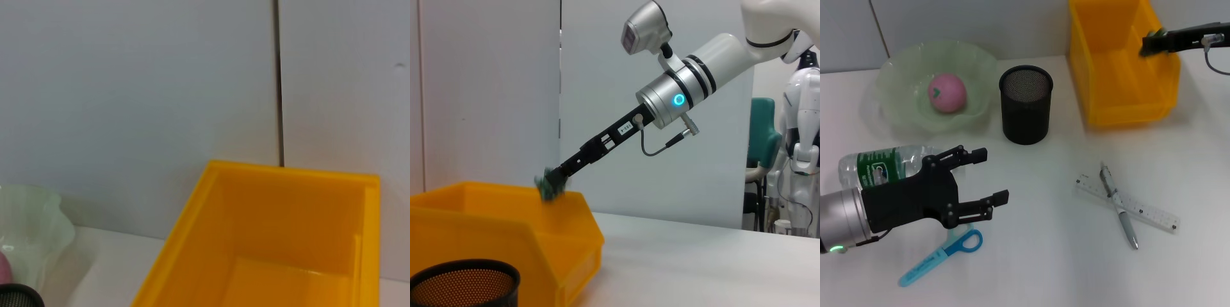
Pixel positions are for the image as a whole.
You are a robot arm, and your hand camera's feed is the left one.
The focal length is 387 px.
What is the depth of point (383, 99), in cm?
26.9
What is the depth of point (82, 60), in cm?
32.8
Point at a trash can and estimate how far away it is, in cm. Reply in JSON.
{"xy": [288, 256], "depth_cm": 37.5}
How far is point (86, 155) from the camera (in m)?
0.400
